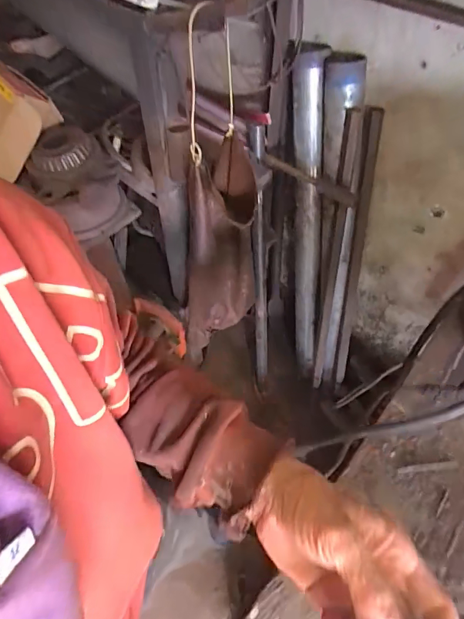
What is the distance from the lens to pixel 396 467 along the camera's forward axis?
516 millimetres

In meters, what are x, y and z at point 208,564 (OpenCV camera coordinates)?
(-0.069, 0.726, 1.201)

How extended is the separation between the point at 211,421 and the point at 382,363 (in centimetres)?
114.0

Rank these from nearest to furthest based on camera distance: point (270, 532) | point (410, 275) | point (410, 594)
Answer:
point (410, 594), point (270, 532), point (410, 275)

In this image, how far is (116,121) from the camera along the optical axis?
955 mm

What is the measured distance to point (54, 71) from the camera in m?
1.05

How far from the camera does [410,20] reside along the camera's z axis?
0.69m

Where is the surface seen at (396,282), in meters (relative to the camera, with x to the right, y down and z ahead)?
(0.464, -0.078, 1.125)

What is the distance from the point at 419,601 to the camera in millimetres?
270

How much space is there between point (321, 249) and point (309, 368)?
52.5cm

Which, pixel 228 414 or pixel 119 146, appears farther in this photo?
pixel 119 146

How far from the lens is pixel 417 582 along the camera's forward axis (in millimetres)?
275

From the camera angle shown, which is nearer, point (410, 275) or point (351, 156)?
point (351, 156)

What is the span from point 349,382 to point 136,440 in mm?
1178

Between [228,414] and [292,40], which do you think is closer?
[228,414]

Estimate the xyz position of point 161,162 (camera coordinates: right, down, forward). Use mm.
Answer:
(-148, -308, 814)

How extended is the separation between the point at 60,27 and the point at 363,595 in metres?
1.24

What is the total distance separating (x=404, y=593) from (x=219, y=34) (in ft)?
2.85

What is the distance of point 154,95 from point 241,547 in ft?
3.92

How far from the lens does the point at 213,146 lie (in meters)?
1.00

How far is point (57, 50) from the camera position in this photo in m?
1.05

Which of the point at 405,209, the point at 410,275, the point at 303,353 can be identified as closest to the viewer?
the point at 405,209

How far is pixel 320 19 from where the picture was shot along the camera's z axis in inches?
30.78
